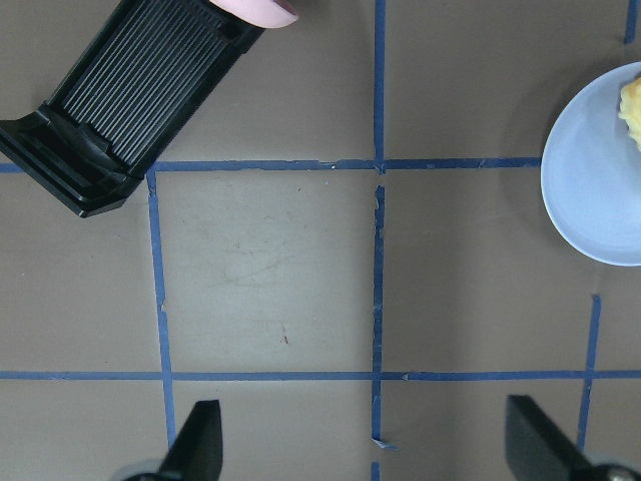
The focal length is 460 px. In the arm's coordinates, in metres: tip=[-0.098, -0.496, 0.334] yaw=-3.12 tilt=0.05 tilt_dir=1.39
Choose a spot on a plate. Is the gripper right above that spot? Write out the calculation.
Plate: at (591, 164)
Where the gripper would land: (340, 242)
Error right in the picture ≈ 0.259 m
Error up in the picture ≈ 0.077 m
Picture right, in the arm's axes = (cos(yaw), sin(yaw)) = (cos(-3.12), sin(-3.12)) = (-1.000, -0.022)
Picture up, in the arm's axes = (-sin(yaw), cos(yaw)) = (0.022, -1.000)
Move = error right * picture right + error up * picture up = 0.259 * (-1.000, -0.022) + 0.077 * (0.022, -1.000) = (-0.257, -0.083) m
Goal = tip + move = (-0.098, -0.496) + (-0.257, -0.083) = (-0.355, -0.579) m
Length of the move = sqrt((-0.257)^2 + (-0.083)^2) = 0.270 m
Lined up (within 0.02 m)? 0.270 >= 0.02, so no
